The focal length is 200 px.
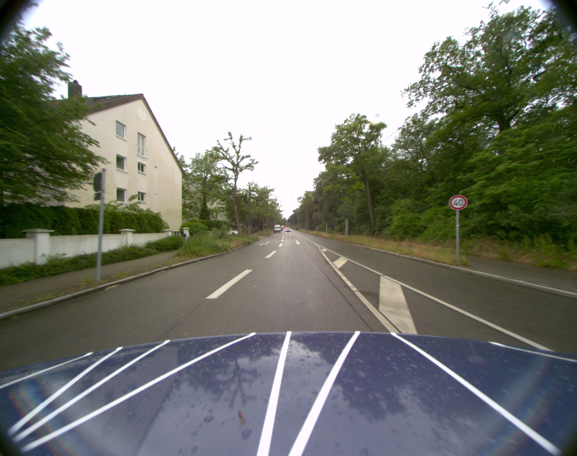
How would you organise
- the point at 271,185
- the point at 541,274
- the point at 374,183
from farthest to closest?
1. the point at 271,185
2. the point at 374,183
3. the point at 541,274

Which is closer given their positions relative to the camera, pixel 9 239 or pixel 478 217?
pixel 9 239

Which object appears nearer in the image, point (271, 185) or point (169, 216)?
point (169, 216)

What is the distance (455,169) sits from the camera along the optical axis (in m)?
20.9

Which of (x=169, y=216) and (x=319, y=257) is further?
(x=169, y=216)

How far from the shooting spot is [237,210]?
21.2 m

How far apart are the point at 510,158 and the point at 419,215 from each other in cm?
912

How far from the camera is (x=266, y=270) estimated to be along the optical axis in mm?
7738

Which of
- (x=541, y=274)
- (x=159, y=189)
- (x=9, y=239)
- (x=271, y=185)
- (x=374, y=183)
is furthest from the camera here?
(x=271, y=185)

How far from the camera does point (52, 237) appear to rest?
7.72 metres

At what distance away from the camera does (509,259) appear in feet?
32.0

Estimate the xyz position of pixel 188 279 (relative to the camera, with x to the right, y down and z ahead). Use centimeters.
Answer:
(-343, 165, 686)

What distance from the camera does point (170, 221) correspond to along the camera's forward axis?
22273 millimetres

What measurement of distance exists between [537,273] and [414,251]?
4138 mm

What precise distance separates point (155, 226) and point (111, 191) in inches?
233

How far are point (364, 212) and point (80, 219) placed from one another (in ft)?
111

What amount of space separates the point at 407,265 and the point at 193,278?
8667 mm

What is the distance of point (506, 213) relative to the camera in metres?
11.1

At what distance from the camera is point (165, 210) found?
2141cm

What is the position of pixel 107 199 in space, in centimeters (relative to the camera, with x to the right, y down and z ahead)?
(-1379, -230, 1531)

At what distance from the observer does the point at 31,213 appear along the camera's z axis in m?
7.08

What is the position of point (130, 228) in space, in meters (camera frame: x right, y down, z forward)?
(-8.99, -0.08, 11.41)

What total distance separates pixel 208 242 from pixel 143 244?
412 centimetres
